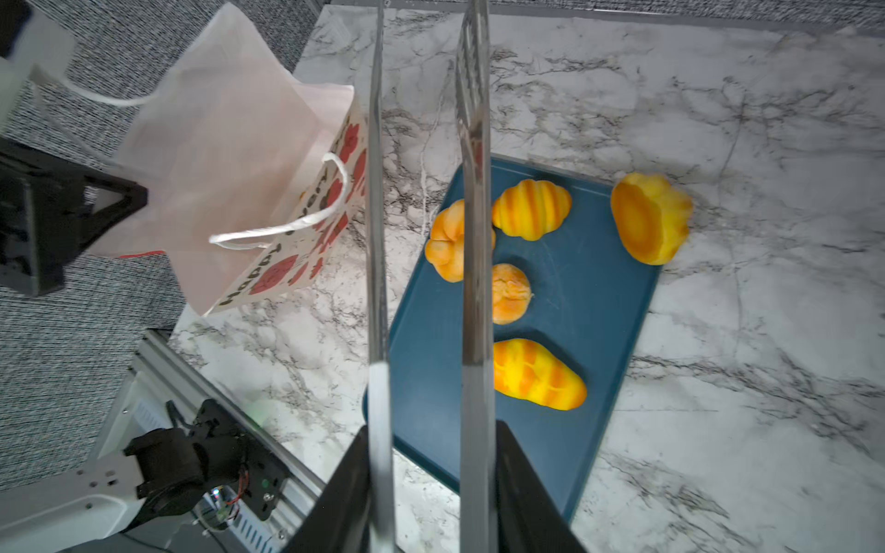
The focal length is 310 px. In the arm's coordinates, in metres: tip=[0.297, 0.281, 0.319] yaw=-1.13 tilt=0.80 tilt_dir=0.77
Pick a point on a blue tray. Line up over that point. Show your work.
Blue tray: pixel (591, 285)
Going straight down, the gripper lands at: (509, 388)
Gap right in the image ≈ 0.098 m
Gap up in the image ≈ 0.109 m
Image right, in the arm's axes = (cos(yaw), sin(yaw)) = (cos(-1.13), sin(-1.13)) = (0.427, -0.904)
Image up, in the arm's axes = (-sin(yaw), cos(yaw)) = (0.904, 0.427)
Move = gap right × image right + gap up × image up = 0.098 × (0.427, -0.904) + 0.109 × (0.904, 0.427) = (0.140, -0.042) m
Target = tip + move = (0.297, 0.281) + (0.140, -0.042) = (0.437, 0.239) m
Length of the move = √(0.140² + (-0.042)²) = 0.146 m
Lined up already (within 0.02 m)? 0.146 ≥ 0.02, so no
